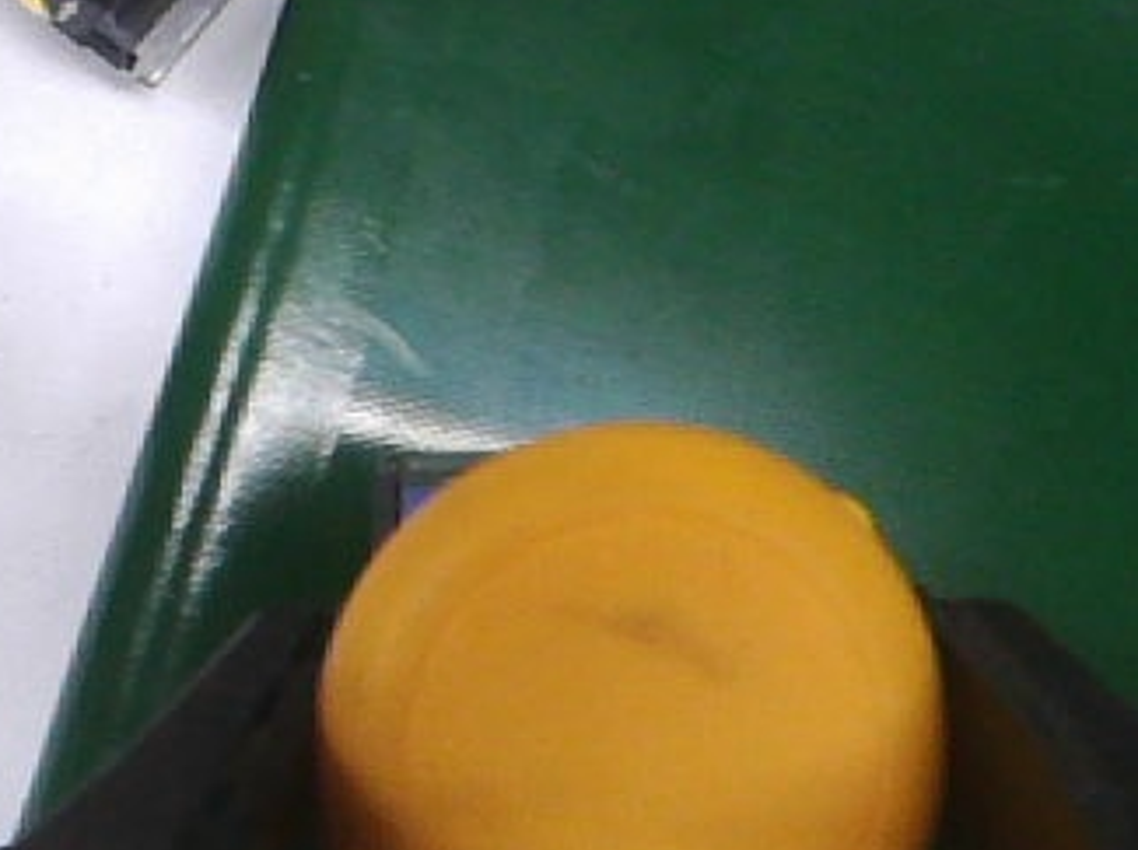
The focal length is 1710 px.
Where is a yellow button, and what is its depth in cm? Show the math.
Pixel: (632, 718)
Edge pixels: (322, 772), (940, 720)
Apparent size = sqrt((940 - 322)**2 + (772 - 720)**2) = 620 px
Physical size ~ 3.9 cm
Distance = focal length * physical size / apparent size = 1710 * 3.9 / 620 = 10.8 cm
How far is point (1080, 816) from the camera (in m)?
0.090
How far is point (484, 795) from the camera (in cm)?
10.1
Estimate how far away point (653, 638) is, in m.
0.104
